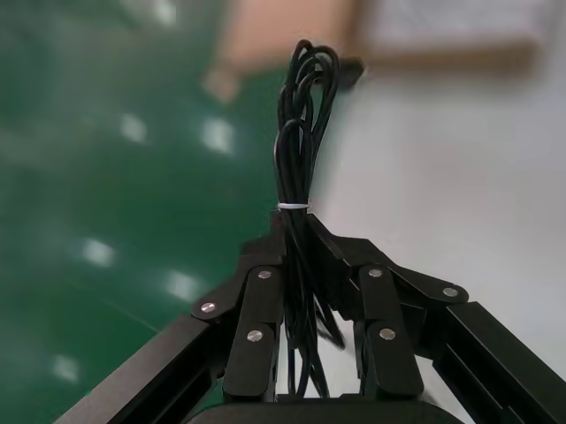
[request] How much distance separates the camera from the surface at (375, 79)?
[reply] 42.6 cm
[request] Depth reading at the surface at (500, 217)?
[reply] 32.9 cm
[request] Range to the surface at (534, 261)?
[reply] 30.9 cm
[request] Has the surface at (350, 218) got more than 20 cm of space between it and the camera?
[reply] Yes
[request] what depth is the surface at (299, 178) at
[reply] 15.8 cm
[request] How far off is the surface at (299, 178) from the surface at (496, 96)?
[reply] 28.0 cm
